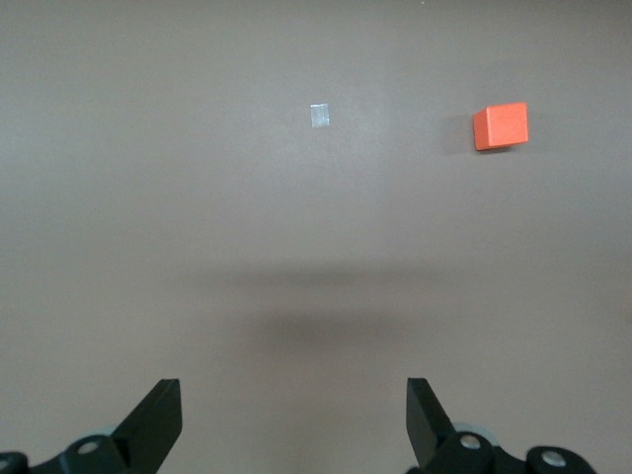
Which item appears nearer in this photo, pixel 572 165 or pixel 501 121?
pixel 501 121

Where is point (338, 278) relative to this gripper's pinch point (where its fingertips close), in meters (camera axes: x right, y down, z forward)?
(0.038, -0.007, 0.394)

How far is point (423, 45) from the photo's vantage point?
1.674 feet

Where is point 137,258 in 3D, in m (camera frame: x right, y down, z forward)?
(-0.269, 0.025, 0.566)

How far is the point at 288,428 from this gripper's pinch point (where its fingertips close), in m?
0.487

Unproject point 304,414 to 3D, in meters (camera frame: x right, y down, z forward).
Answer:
(-0.022, 0.267, 0.589)

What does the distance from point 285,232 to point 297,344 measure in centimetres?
16.9

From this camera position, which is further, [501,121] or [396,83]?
[396,83]

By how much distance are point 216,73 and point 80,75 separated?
7.65 inches

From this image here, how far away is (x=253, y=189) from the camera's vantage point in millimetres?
545

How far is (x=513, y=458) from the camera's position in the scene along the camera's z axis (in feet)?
0.344

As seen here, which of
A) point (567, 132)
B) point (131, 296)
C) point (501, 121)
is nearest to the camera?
point (501, 121)

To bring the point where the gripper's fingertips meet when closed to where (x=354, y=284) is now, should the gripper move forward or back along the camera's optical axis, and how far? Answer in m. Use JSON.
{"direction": "forward", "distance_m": 0.394}

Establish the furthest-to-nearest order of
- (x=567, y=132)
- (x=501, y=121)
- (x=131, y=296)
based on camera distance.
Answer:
(x=131, y=296), (x=567, y=132), (x=501, y=121)

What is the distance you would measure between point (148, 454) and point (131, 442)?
1.3 centimetres

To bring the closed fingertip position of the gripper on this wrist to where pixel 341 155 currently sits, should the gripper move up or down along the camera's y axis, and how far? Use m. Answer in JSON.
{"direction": "up", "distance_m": 0.182}

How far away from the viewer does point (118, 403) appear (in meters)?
0.599

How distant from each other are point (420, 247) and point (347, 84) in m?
0.248

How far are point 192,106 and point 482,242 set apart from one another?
45.2 cm

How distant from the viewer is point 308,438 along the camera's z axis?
59.4 centimetres

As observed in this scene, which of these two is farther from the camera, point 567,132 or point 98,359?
point 98,359

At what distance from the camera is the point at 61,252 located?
569 mm

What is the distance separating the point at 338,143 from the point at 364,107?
0.200ft

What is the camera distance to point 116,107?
0.537 m

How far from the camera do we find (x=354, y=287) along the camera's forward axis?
1.835ft

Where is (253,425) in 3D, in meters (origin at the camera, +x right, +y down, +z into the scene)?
(-0.103, 0.287, 0.595)

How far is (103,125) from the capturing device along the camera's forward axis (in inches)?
21.30
